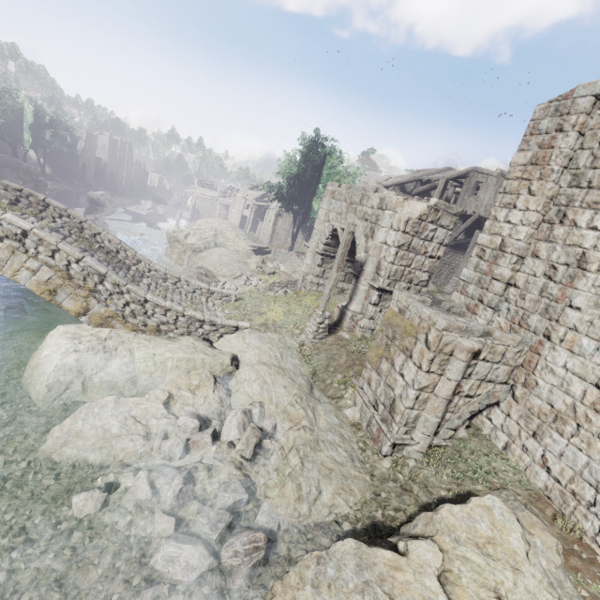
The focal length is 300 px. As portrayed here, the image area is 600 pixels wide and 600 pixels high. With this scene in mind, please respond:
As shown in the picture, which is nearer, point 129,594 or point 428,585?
point 428,585

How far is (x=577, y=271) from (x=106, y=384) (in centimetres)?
1247

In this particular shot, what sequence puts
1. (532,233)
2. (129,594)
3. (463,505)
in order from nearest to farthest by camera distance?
(463,505) < (129,594) < (532,233)

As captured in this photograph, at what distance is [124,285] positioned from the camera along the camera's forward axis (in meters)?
10.2

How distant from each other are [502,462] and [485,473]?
692 millimetres

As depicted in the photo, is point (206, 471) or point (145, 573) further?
point (206, 471)

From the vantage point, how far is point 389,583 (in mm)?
3746

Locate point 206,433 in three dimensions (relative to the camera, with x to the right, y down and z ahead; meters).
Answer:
(-2.25, 3.23, 7.24)

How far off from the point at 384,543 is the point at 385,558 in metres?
1.25

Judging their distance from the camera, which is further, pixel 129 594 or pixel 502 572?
pixel 129 594

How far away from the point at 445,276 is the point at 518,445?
19.6 m

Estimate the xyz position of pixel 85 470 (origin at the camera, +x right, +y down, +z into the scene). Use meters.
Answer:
(-4.74, 3.76, 6.63)

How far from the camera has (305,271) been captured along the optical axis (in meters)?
17.8

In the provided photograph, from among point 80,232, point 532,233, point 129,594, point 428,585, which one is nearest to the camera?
point 428,585

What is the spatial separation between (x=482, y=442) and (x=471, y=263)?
4.76m

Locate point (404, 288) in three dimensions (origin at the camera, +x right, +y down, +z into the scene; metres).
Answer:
(4.40, -0.49, 12.63)

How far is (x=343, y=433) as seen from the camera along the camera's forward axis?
26.3 ft

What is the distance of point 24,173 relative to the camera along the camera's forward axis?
39.2m

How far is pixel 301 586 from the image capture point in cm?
385

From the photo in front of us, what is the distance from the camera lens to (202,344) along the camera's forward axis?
11.1 metres

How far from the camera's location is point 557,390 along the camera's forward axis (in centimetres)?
654

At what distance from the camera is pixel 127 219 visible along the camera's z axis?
145 ft

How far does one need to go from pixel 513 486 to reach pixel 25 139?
66.0 m
